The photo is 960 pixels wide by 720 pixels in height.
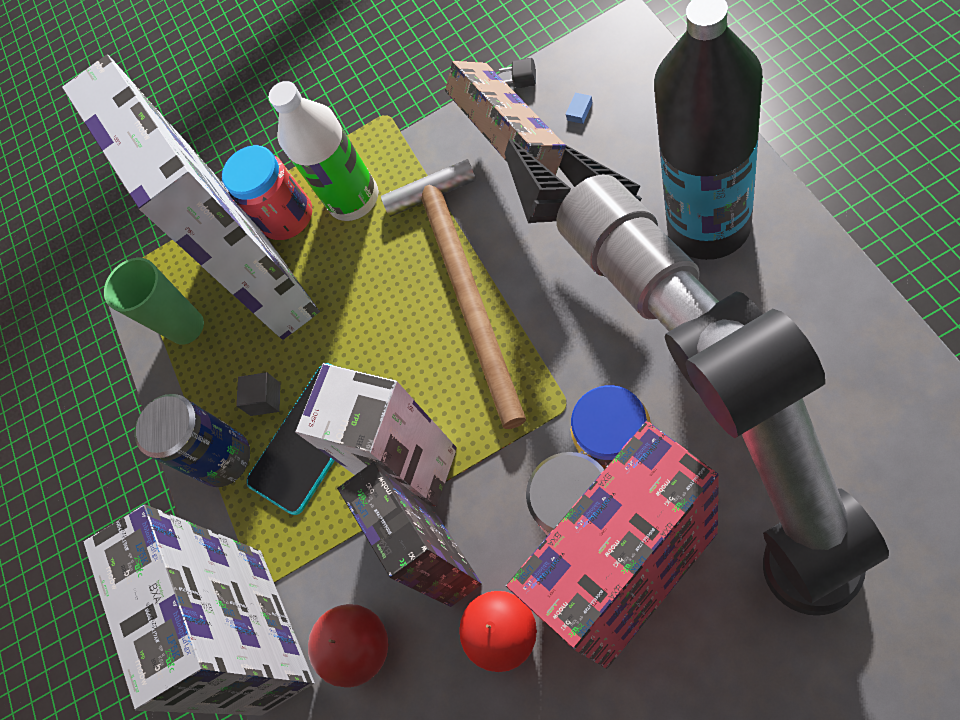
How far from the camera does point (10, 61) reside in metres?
2.291

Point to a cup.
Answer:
(158, 306)

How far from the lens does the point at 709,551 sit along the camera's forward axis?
32.02 inches

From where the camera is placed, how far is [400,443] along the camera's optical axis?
77.0 cm

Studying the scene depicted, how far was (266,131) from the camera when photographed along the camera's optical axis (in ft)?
6.507

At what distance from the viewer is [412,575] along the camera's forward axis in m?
0.716

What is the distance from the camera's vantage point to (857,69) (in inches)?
66.18

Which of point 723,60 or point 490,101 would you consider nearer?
point 723,60

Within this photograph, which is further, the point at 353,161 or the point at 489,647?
the point at 353,161

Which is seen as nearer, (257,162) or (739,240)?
(739,240)

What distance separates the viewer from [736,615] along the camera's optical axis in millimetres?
787

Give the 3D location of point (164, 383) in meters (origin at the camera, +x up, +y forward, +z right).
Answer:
(-0.027, 1.031, -0.369)

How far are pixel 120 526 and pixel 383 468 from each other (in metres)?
0.221

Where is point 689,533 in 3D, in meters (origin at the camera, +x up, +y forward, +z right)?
(-0.136, 0.689, 0.164)

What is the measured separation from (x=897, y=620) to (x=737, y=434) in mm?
304

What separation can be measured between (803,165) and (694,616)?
3.614 feet

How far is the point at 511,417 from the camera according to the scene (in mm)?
880

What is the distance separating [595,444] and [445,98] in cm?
130.5
